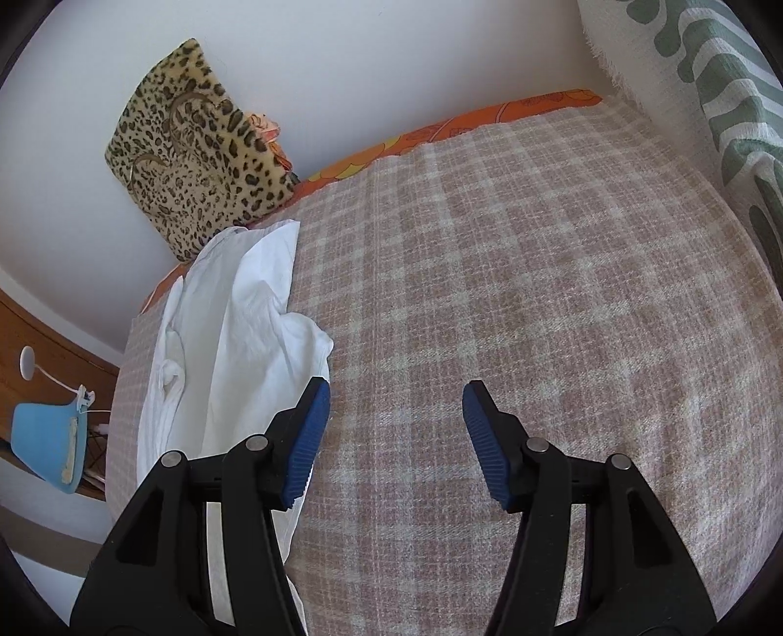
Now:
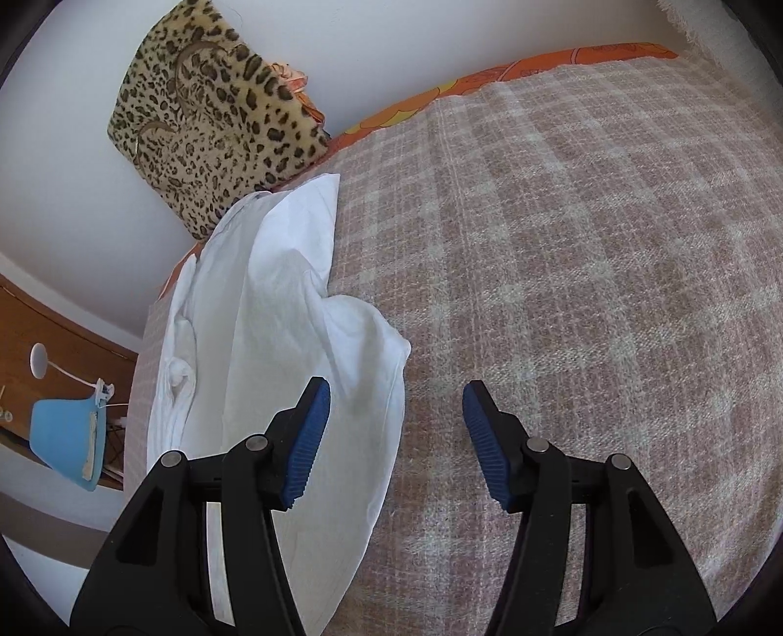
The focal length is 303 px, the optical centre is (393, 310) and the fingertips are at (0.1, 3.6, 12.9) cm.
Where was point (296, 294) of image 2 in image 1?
[264, 313]
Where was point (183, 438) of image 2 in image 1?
[168, 442]
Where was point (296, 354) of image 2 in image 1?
[262, 354]
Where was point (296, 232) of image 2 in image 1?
[266, 269]
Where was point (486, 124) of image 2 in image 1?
[407, 186]
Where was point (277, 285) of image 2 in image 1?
[251, 307]
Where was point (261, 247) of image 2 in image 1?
[241, 279]
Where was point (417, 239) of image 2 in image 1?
[346, 277]
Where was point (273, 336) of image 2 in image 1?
[248, 342]
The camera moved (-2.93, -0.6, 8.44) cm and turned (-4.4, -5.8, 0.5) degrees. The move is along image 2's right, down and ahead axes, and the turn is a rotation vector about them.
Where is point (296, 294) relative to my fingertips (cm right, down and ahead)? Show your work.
Match in image 1: (264, 313)
Lens distortion: small
Without the rotation = (264, 313) rotated by (4.4, 5.8, -0.5) degrees = (299, 291)
Parallax in x = 299 - 296 = 3 px, too small to triangulate
Depth by eye ≈ 17.2 cm
Right of the camera ≈ -5.7 cm
Down from the camera ≈ -0.9 cm
From the fingertips = (right, down, depth) - fingertips = (-5.7, -0.9, 17.2) - (0.1, 3.6, 12.9) = (-5.8, -4.5, 4.3) cm
Is that point where the fingertips would close? no
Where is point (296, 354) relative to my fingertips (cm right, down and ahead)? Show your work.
Match in image 1: (262, 354)
Lens distortion: too large to triangulate
Depth by eye ≈ 16.7 cm
Right of the camera ≈ -5.6 cm
Down from the camera ≈ 2.6 cm
From the fingertips = (right, down, depth) - fingertips = (-5.6, 2.6, 16.7) - (0.1, 3.6, 12.9) = (-5.7, -1.0, 3.8) cm
Is that point where the fingertips would close? no
